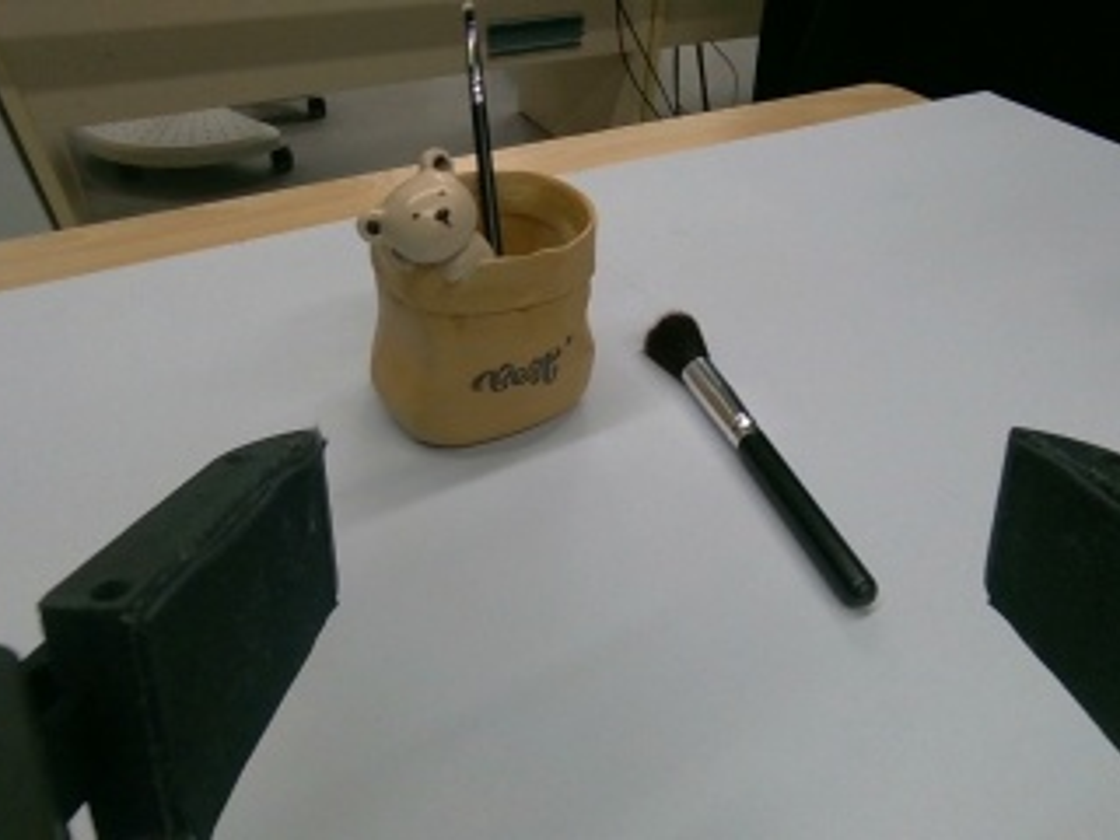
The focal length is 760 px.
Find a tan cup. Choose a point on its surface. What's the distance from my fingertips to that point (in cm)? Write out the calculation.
Where the fingertips would meet: pixel (647, 471), depth ≈ 11.4 cm
Tan cup: pixel (484, 351), depth ≈ 25.5 cm
Forward = object depth - fingertip depth = 25.5 - 11.4 = 14.1 cm
Right of the fingertips ≈ -4.2 cm
Down from the fingertips ≈ -3.1 cm
Straight-line distance = √(forward² + right² + down²) = √(14.1² + (-4.2)² + (-3.1)²) = 15.0 cm
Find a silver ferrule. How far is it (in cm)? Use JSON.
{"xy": [712, 393], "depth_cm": 30.0}
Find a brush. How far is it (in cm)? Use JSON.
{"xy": [677, 348], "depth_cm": 31.8}
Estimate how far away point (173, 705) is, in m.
0.06
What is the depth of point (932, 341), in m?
0.35
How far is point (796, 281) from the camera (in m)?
0.39
